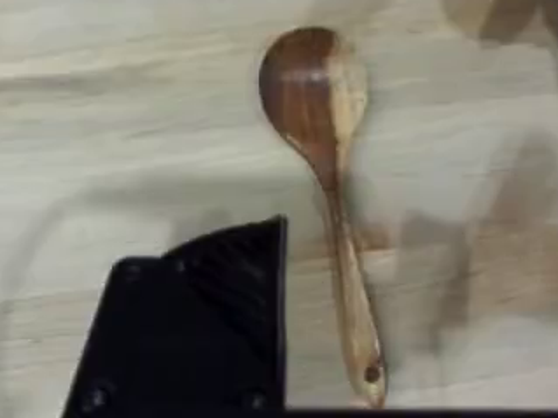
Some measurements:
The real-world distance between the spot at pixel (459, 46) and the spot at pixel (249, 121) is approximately 6.0 inches.
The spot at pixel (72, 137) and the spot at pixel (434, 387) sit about 11.0 inches from each other.
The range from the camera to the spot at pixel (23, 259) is 15.4 inches.
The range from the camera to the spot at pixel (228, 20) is 16.3 inches.
